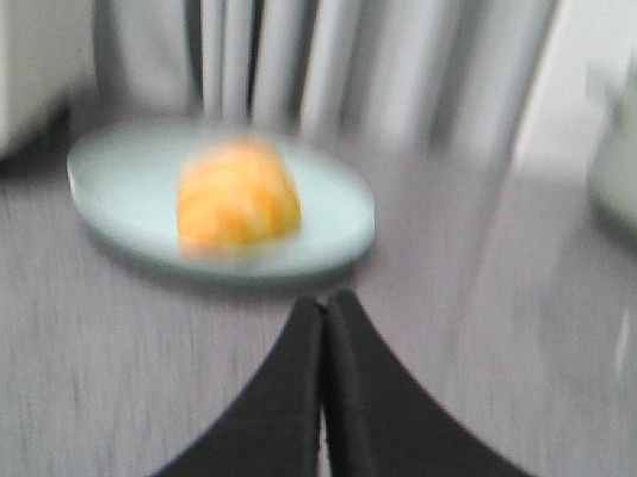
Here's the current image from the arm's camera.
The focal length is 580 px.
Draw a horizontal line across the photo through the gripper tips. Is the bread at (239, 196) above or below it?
Above

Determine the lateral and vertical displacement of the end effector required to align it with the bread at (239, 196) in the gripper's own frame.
Left by 5.3 cm, down by 6.8 cm

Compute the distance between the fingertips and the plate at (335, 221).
Approx. 32.2 cm

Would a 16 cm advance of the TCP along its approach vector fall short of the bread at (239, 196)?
Yes

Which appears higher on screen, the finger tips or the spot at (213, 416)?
The finger tips

